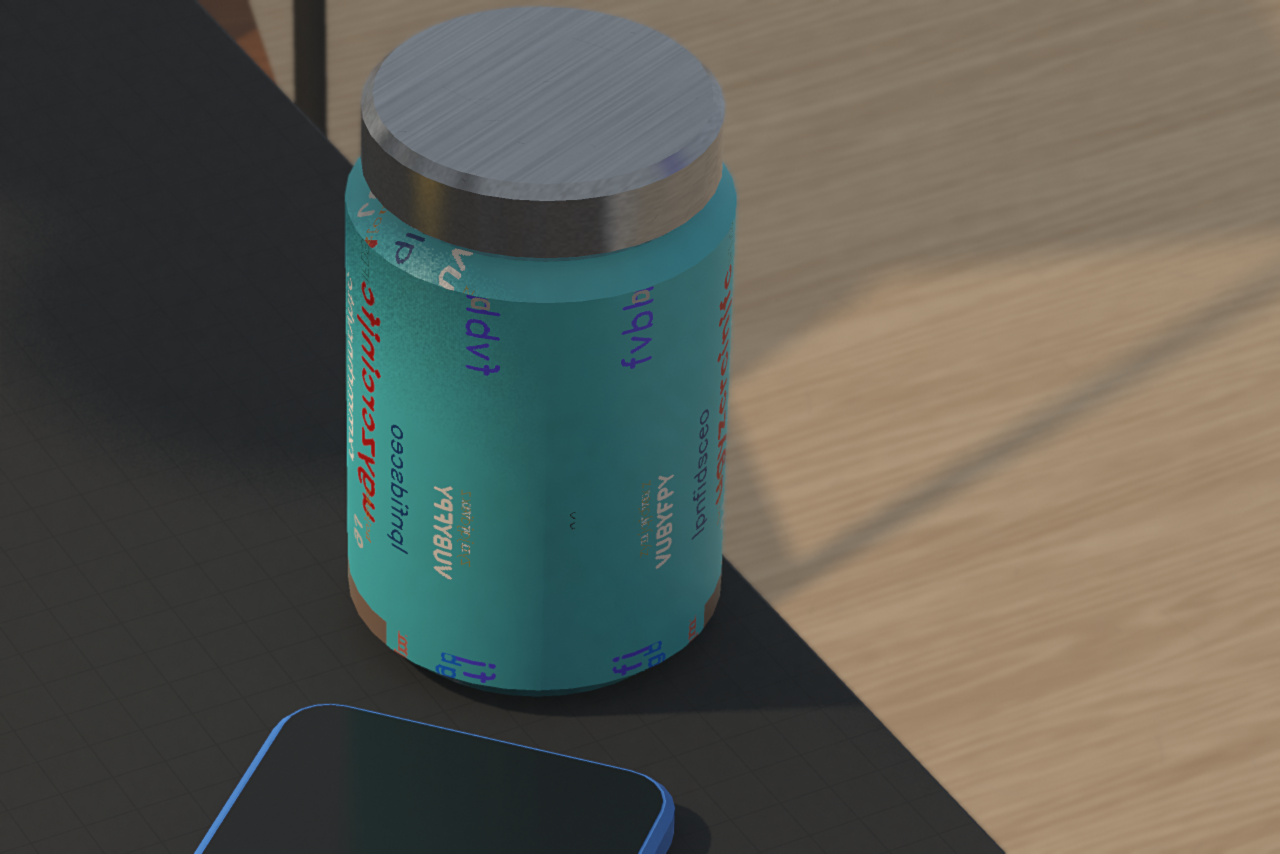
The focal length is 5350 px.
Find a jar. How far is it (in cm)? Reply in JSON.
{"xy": [538, 349], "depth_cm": 87.6}
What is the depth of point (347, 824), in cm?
88.2
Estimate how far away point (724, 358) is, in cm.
90.6
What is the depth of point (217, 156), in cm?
106.6
